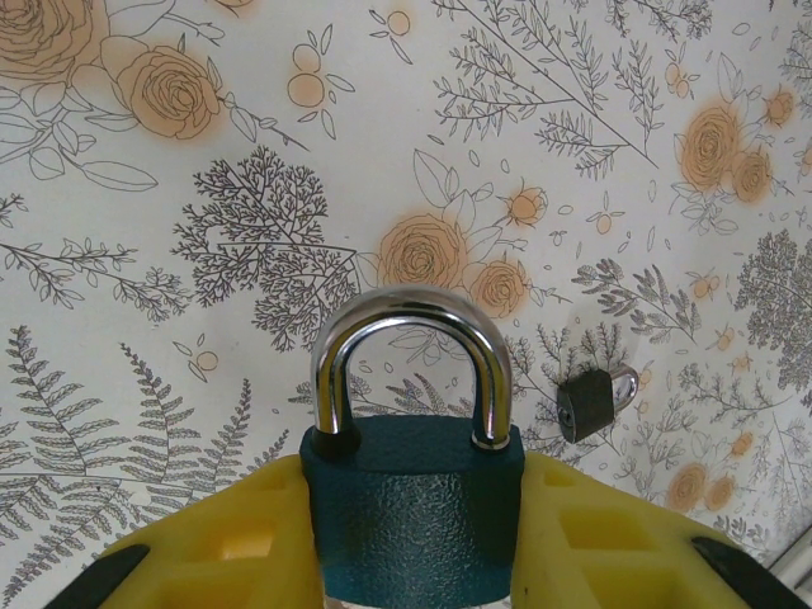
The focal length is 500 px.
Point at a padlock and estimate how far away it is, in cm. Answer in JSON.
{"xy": [415, 495], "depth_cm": 7.7}
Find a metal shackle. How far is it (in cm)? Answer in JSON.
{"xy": [399, 305], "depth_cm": 7.6}
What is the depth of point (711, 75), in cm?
24.4
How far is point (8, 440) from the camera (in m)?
0.160
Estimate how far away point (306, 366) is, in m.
0.196
